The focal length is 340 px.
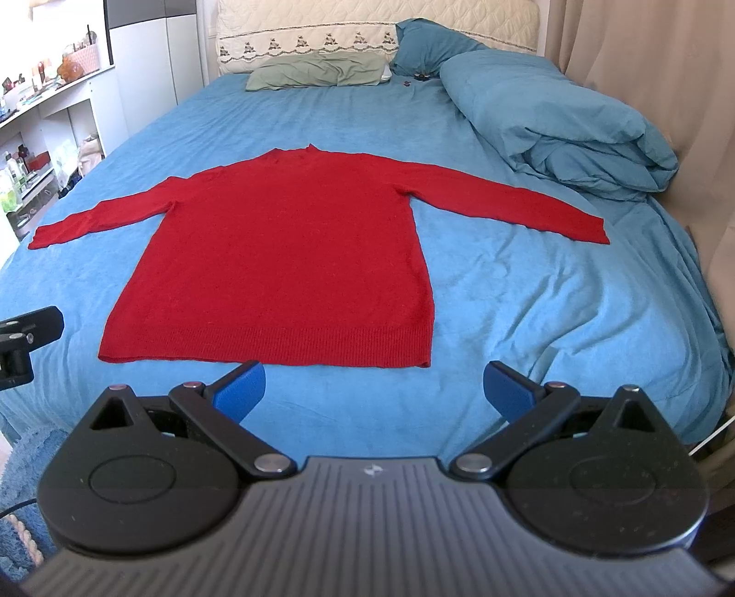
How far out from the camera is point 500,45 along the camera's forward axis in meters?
1.291

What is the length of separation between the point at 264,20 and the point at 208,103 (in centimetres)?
67.0

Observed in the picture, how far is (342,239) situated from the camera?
49.6 centimetres

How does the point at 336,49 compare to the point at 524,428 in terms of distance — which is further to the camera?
the point at 336,49

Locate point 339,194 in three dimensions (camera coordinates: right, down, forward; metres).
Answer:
(-0.062, -0.165, 0.584)

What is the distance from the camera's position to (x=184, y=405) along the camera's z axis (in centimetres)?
7.5

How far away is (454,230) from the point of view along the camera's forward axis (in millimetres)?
514

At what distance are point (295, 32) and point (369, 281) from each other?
1.619m

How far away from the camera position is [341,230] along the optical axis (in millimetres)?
510

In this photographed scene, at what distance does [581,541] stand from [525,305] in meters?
0.401

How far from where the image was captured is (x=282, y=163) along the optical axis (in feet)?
2.247

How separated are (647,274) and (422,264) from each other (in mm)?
391

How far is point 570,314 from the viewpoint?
0.385m

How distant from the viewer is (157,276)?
43.7 cm

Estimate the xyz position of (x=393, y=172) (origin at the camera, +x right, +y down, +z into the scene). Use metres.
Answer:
(0.038, -0.224, 0.636)

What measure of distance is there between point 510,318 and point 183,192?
641mm

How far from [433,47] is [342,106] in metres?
0.674

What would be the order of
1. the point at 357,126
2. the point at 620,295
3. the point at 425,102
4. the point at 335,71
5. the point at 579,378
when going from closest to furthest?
the point at 579,378, the point at 620,295, the point at 357,126, the point at 425,102, the point at 335,71

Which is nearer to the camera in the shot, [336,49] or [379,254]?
[379,254]

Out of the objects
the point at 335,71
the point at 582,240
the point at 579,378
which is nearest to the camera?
the point at 579,378

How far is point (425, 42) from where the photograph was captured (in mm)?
1260

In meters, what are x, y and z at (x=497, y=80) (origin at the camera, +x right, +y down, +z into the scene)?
(0.326, -0.553, 0.746)

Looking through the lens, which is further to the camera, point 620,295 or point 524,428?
point 620,295
